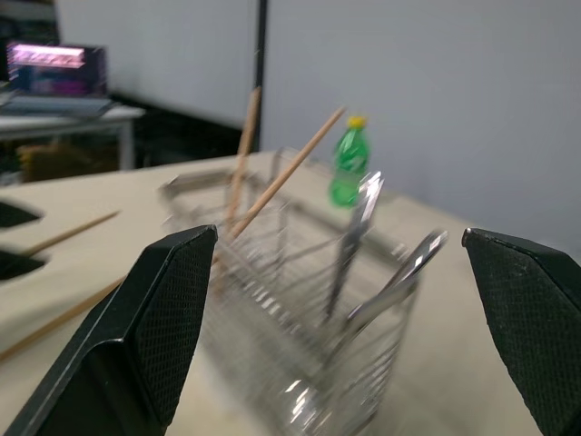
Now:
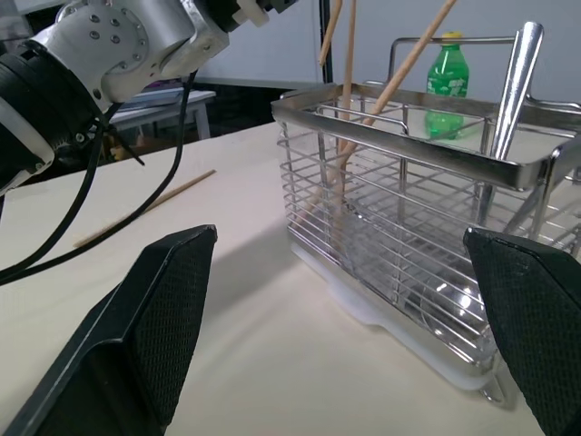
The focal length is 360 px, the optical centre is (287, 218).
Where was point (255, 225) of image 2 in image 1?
hidden
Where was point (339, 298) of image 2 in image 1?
[209, 377]
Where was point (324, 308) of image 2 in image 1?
[191, 388]
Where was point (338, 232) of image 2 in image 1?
[215, 312]
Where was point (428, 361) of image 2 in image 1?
out of view
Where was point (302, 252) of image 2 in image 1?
hidden
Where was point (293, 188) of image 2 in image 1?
hidden
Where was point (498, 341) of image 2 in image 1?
on the gripper
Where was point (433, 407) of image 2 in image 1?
out of view
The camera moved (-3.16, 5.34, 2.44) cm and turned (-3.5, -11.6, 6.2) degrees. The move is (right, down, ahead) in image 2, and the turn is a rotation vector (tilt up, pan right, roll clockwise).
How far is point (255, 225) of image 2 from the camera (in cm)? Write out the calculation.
Same point in image 1: hidden, so can't triangulate
Estimated depth ≈ 40.4 cm
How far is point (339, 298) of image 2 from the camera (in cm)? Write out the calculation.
Same point in image 1: (209, 377)
Lens distortion: small
With the camera's turn undone = (209, 377) rotated by (3.5, 11.6, -6.2) degrees = (300, 352)
Disparity in y = 352 − 298 = 54 px
Pixels from centre = 352 − 218 = 134 px
Depth = (focal length × move down − pixels from centre × move ahead) ÷ disparity = (360 × 5.34 − 134 × 2.44) ÷ 54 = (1922.4 − 326.96) ÷ 54 = 1595.44 ÷ 54 = 29.5 cm
